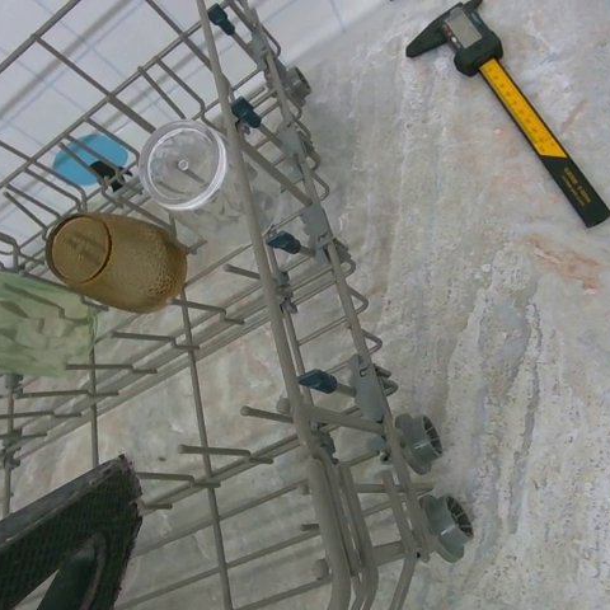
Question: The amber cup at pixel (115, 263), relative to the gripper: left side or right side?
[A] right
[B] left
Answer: B

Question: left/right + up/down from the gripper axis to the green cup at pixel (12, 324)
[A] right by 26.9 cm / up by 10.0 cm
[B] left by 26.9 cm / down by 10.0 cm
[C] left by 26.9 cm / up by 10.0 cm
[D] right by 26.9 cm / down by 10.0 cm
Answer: B

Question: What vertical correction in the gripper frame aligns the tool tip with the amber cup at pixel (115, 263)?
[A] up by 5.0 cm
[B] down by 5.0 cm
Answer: B

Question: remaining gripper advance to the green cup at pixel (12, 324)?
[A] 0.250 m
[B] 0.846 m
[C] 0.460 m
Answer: A

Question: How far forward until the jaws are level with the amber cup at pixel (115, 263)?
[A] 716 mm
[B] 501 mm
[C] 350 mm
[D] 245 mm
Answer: D

